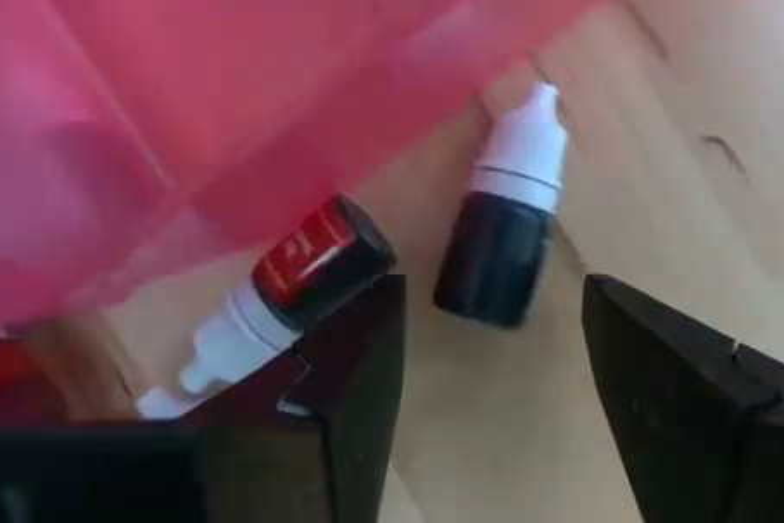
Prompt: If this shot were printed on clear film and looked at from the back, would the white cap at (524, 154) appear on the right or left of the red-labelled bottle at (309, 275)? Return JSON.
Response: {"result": "left"}

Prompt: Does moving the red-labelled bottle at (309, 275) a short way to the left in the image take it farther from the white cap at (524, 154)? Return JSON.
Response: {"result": "yes"}

